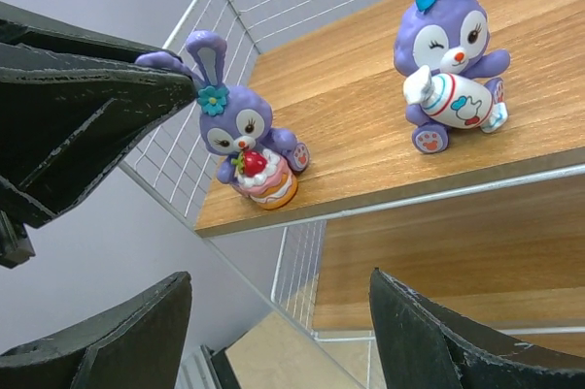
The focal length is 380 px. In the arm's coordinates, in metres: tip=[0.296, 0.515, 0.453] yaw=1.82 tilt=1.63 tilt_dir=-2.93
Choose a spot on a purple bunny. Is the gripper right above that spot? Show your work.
Purple bunny: at (443, 35)
Spot straight below the gripper: (295, 298)
Error right in the picture ~ 0.087 m
Error up in the picture ~ 0.057 m
Picture right, in the arm's axes = (cos(yaw), sin(yaw)) = (cos(1.82), sin(1.82)) = (-0.247, 0.969)
Picture up, in the arm's axes = (-sin(yaw), cos(yaw)) = (-0.969, -0.247)
Move = error right * picture right + error up * picture up = 0.087 * (-0.247, 0.969) + 0.057 * (-0.969, -0.247) = (-0.077, 0.070) m
New position = tip + move = (0.296, 0.515) + (-0.077, 0.070) = (0.219, 0.585) m
Distance to move = sqrt((-0.077)**2 + 0.070**2) = 0.104 m
Lined up (within 0.02 m)? 0.104 >= 0.02, so no
